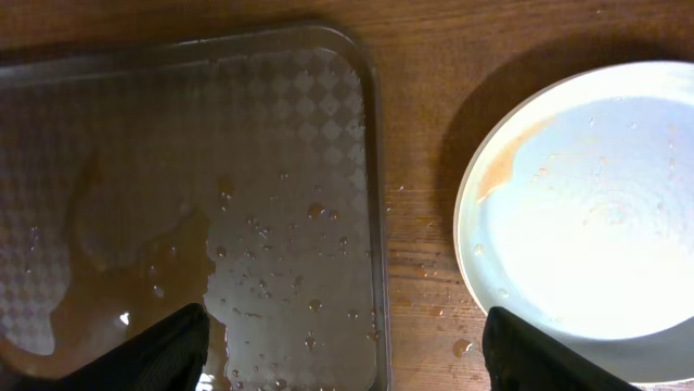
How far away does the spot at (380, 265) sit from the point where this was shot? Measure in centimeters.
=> Approx. 26 centimetres.
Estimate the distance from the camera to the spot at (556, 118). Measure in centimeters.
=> Approx. 22 centimetres.
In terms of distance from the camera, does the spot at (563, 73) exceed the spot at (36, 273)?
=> No.
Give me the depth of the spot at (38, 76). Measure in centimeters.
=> Approx. 30 centimetres.
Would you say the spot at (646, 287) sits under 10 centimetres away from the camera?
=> No.
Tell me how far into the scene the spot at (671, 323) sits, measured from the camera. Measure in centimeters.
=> Approx. 23 centimetres.
